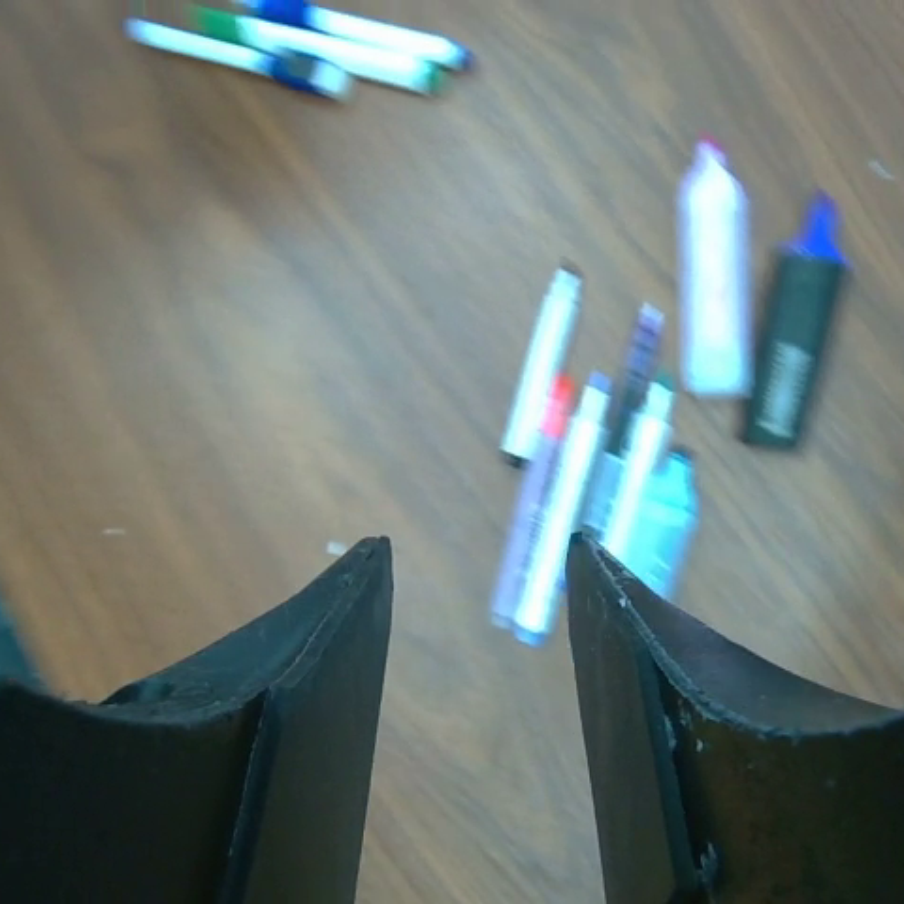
<question>whats the distance to the slim white pen @ (537, 603) from the gripper fingers
Reply in plain English.</question>
<answer>Straight-line range from the fingertips to the slim white pen @ (537, 603): 5.9 inches.</answer>
<question>For the blue-ended pen @ (424, 46), what's the left/right correction for the gripper? Use a full sentence.</question>
<answer>Relative to the jaws, the side-to-side position of the blue-ended pen @ (424, 46) is 1.0 inches to the left.</answer>
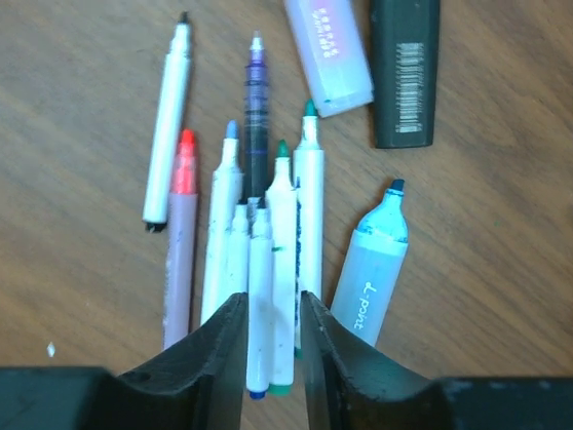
<question>whats the distance to the slim white pen @ (178, 61) from the gripper fingers
Reply in plain English.</question>
<answer>Straight-line range from the fingertips to the slim white pen @ (178, 61): 4.0 inches.</answer>
<question>For the pink marker @ (182, 212), what's the left/right correction for the gripper? Use a full sentence.</question>
<answer>Relative to the jaws, the side-to-side position of the pink marker @ (182, 212) is 1.5 inches to the left.</answer>
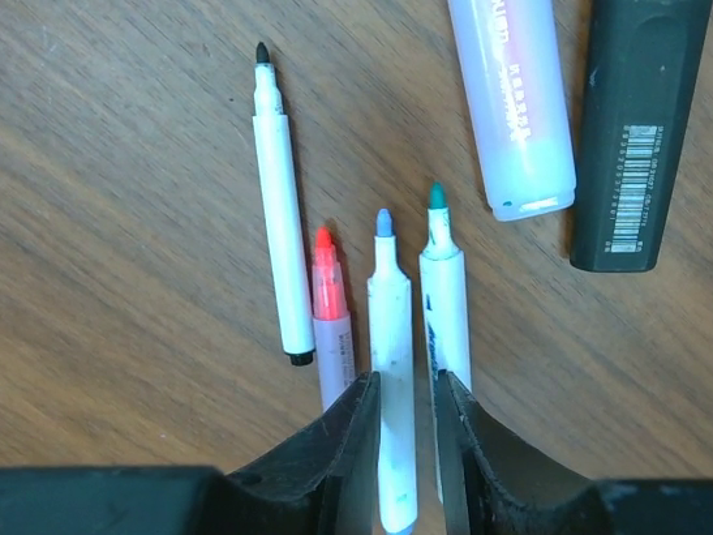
<question>whats the distance to the blue cap @ (385, 221) from the gripper fingers
Reply in plain English.</question>
<answer>Straight-line range from the fingertips to the blue cap @ (385, 221): 1.8 inches.</answer>
<question>For the white pen @ (275, 162), what's the left/right correction for the gripper? Use a full sentence.</question>
<answer>Relative to the jaws, the side-to-side position of the white pen @ (275, 162) is 1.4 inches to the left.</answer>
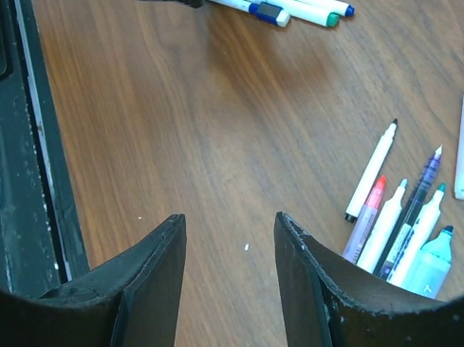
<question>whats the distance to the slim white pen @ (378, 157) from the gripper fingers
Reply in plain English.</question>
<answer>Straight-line range from the fingertips to the slim white pen @ (378, 157): 7.1 inches.</answer>
<question>For the pale blue highlighter, what's the left/right correction for the gripper? Use a full sentence.</question>
<answer>Relative to the jaws, the side-to-side position of the pale blue highlighter is 5.3 inches to the right.</answer>
